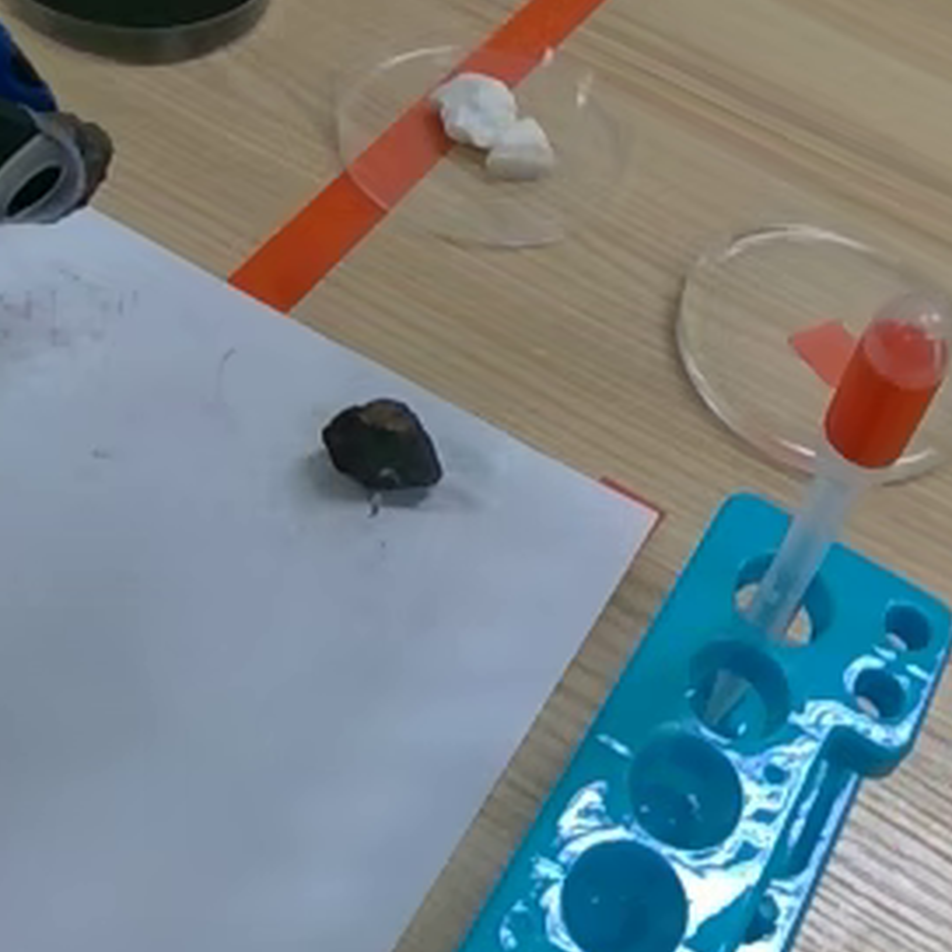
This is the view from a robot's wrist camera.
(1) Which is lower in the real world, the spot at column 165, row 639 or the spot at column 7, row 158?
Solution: The spot at column 165, row 639.
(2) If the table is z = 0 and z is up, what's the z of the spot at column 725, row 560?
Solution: About 7.4 cm.
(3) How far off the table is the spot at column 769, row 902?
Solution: About 6.5 cm.
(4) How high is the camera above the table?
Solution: About 28.8 cm.
